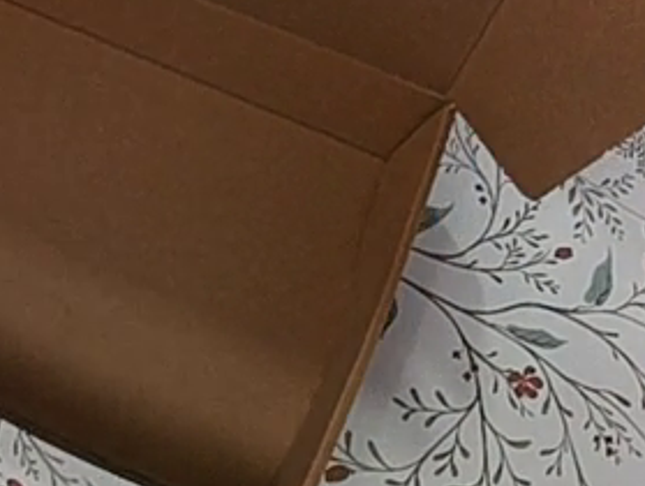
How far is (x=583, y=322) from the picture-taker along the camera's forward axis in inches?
14.13

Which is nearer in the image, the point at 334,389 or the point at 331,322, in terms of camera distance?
the point at 334,389

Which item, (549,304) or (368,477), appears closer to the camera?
(368,477)

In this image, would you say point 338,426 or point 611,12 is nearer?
point 611,12

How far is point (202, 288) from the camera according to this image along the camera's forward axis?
0.337m

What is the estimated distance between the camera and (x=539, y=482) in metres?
0.328

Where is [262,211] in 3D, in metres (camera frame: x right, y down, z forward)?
(-0.027, -0.014, 0.353)

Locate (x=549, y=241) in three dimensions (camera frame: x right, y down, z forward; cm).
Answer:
(11.0, 0.1, 37.2)

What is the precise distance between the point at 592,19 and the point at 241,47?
169mm

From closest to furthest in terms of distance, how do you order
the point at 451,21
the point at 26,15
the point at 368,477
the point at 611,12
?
the point at 611,12, the point at 451,21, the point at 368,477, the point at 26,15

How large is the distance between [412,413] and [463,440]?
0.083 ft

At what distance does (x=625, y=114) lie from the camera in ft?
0.717

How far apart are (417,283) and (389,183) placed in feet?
0.154

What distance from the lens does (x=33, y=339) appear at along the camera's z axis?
0.317 m

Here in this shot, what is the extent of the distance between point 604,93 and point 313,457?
6.02 inches

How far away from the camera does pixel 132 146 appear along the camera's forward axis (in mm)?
353

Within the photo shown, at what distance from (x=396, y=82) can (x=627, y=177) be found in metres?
0.159

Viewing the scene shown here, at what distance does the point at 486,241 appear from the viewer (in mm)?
367

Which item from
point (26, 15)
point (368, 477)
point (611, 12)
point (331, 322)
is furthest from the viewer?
point (26, 15)

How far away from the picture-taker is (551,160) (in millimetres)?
272

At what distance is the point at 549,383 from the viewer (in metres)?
0.346

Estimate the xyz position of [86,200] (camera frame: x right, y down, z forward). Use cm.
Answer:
(-10.5, -1.8, 34.1)

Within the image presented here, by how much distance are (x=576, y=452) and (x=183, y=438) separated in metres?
0.171
